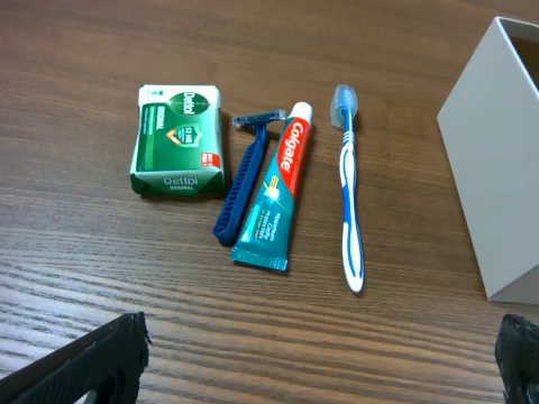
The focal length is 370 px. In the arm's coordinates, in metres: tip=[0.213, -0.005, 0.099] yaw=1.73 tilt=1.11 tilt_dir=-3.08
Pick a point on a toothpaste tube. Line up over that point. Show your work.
Toothpaste tube: at (259, 251)
Where the gripper would land: (278, 402)
Error right in the image ≈ -0.019 m
Error up in the image ≈ 0.081 m
Image right, in the arm's axes = (cos(yaw), sin(yaw)) = (cos(1.73), sin(1.73)) = (-0.159, 0.987)
Image up, in the arm's axes = (-sin(yaw), cos(yaw)) = (-0.987, -0.159)
Move = error right * image right + error up * image up = -0.019 * (-0.159, 0.987) + 0.081 * (-0.987, -0.159) = (-0.077, -0.032) m
New position = tip + move = (0.213, -0.005) + (-0.077, -0.032) = (0.136, -0.037) m
Length of the move = sqrt((-0.077)^2 + (-0.032)^2) = 0.083 m
Lined up to begin with (within 0.02 m)? 0.083 >= 0.02, so no
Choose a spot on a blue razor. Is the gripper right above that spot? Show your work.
Blue razor: at (227, 228)
Where the gripper would land: (278, 402)
Error right in the image ≈ -0.041 m
Error up in the image ≈ 0.094 m
Image right, in the arm's axes = (cos(yaw), sin(yaw)) = (cos(1.73), sin(1.73)) = (-0.159, 0.987)
Image up, in the arm's axes = (-sin(yaw), cos(yaw)) = (-0.987, -0.159)
Move = error right * image right + error up * image up = -0.041 * (-0.159, 0.987) + 0.094 * (-0.987, -0.159) = (-0.086, -0.055) m
New position = tip + move = (0.213, -0.005) + (-0.086, -0.055) = (0.127, -0.060) m
Length of the move = sqrt((-0.086)^2 + (-0.055)^2) = 0.102 m
Lined up (within 0.02 m)? 0.102 >= 0.02, so no
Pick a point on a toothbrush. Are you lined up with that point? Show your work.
Toothbrush: at (344, 104)
Where the gripper would land: (278, 402)
Error right in the image ≈ 0.034 m
Error up in the image ≈ 0.218 m
Image right, in the arm's axes = (cos(yaw), sin(yaw)) = (cos(1.73), sin(1.73)) = (-0.159, 0.987)
Image up, in the arm's axes = (-sin(yaw), cos(yaw)) = (-0.987, -0.159)
Move = error right * image right + error up * image up = 0.034 * (-0.159, 0.987) + 0.218 * (-0.987, -0.159) = (-0.221, -0.001) m
New position = tip + move = (0.213, -0.005) + (-0.221, -0.001) = (-0.008, -0.006) m
Length of the move = sqrt((-0.221)^2 + (-0.001)^2) = 0.221 m
Lined up (within 0.02 m)? 0.221 >= 0.02, so no
